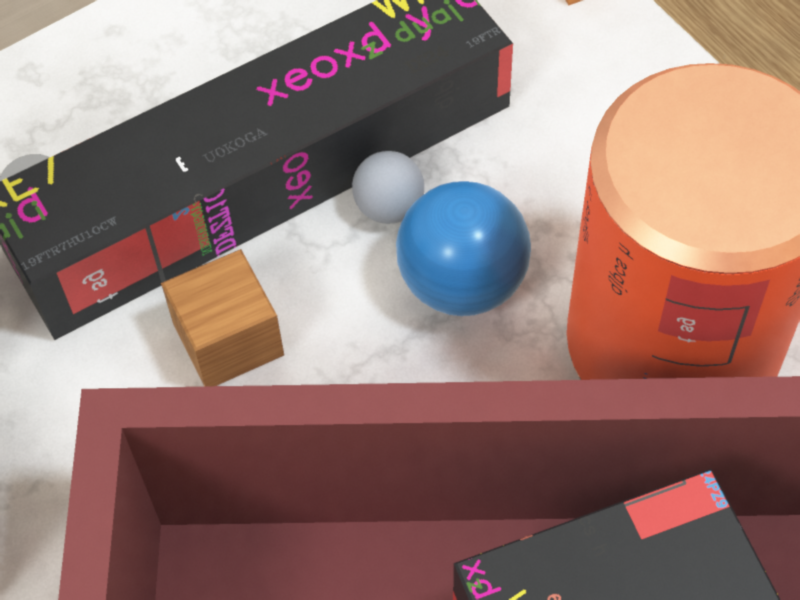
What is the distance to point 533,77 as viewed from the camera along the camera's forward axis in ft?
1.970

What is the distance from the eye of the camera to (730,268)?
0.429m

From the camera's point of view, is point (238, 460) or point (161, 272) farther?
point (161, 272)

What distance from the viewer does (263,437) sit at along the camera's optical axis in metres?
0.450

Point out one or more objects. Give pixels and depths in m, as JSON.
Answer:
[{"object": "can", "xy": [690, 229], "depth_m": 0.432}, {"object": "block", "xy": [224, 318], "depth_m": 0.515}]

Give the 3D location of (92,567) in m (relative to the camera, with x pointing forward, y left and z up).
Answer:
(0.423, 0.084, -0.073)

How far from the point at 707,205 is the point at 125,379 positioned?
214 mm

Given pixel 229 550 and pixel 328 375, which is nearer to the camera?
pixel 229 550

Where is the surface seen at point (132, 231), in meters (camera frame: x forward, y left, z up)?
(0.522, 0.090, 0.023)

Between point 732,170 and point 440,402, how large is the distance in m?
0.106

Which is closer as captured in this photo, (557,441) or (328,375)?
(557,441)

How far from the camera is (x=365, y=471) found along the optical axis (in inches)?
18.55

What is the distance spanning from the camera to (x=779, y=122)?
45.0 cm

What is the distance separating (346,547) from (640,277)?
0.436ft

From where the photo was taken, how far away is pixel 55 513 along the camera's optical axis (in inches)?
20.17

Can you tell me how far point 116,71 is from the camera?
60.7 centimetres

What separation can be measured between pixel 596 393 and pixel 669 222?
53 mm

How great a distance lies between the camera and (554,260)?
55.8cm
